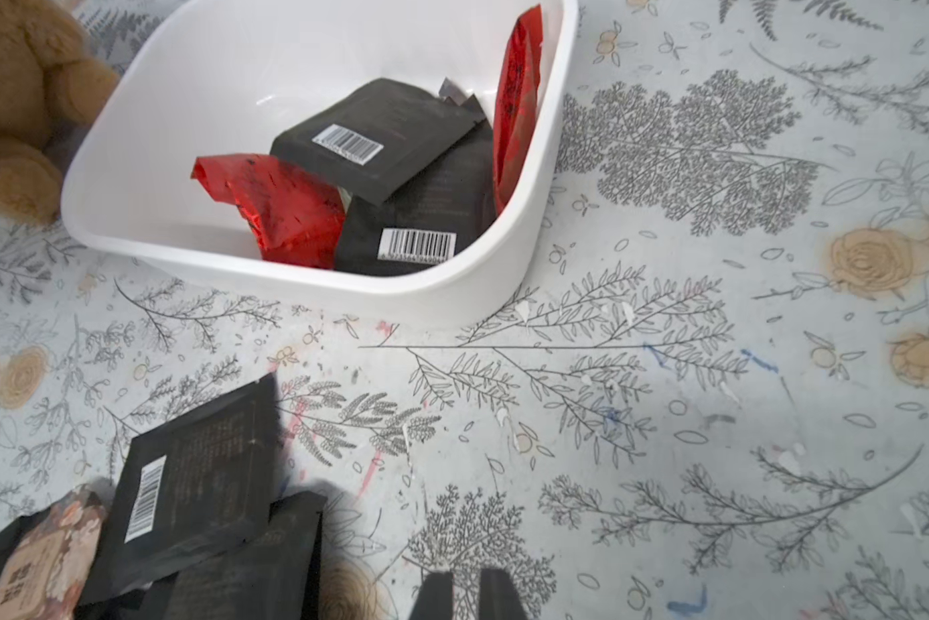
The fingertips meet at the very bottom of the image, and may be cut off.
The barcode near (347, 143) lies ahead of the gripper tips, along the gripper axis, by 18.0 cm.
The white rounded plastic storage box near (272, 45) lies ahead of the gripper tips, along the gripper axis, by 25.9 cm.
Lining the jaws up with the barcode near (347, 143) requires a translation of 6.1 cm to the left and 6.8 cm up.
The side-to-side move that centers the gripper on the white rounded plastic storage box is 12.1 cm to the left.
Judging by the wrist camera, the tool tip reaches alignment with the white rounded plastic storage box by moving up.
